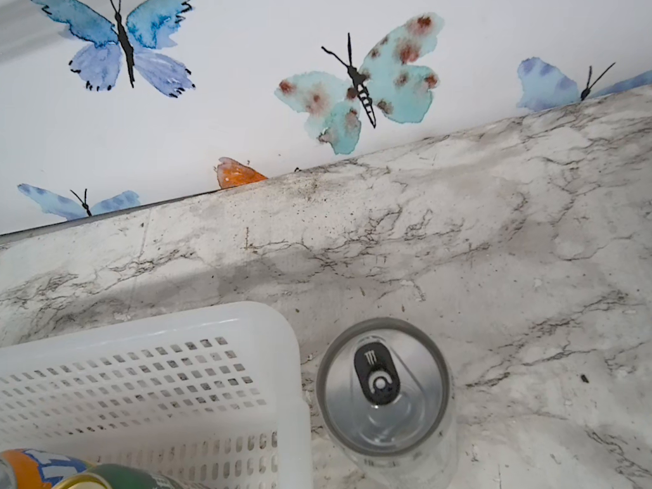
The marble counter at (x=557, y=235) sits 342 mm from the camera.
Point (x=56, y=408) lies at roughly 306 mm from the camera.
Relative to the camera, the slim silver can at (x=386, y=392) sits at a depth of 165 mm.
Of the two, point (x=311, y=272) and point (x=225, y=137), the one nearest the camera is point (x=311, y=272).
